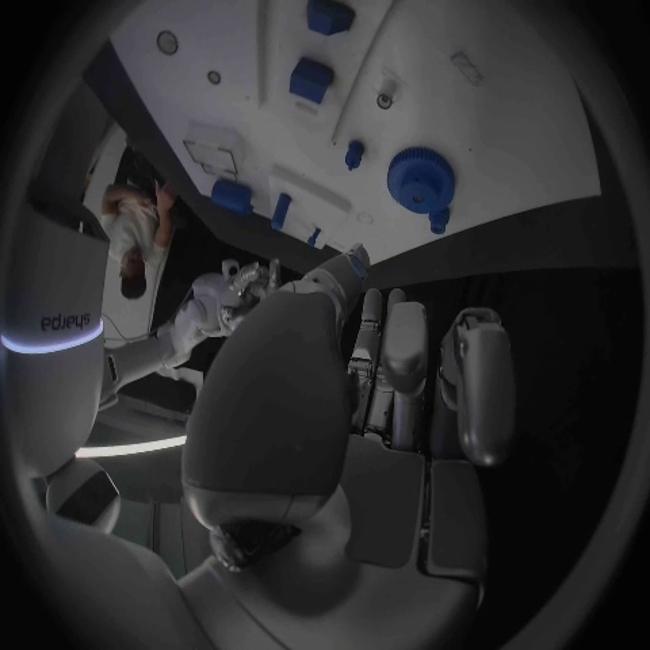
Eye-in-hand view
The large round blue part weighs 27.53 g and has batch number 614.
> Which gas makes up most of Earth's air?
Nitrogen makes up most of Earth's air.
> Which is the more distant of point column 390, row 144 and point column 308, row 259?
Point column 308, row 259
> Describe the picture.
A dark fisheye view shows a grey robotic hand near a white table holding several blue parts, with a robot body and a person in the background.
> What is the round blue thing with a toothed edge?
It looks like a blue gear wheel.
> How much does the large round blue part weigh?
The large round blue part weighs 27.53 g.
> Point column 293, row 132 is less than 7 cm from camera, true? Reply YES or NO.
NO
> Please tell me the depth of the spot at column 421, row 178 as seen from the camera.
~11.8 cm
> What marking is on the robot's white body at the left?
The word "sharpa", upside down
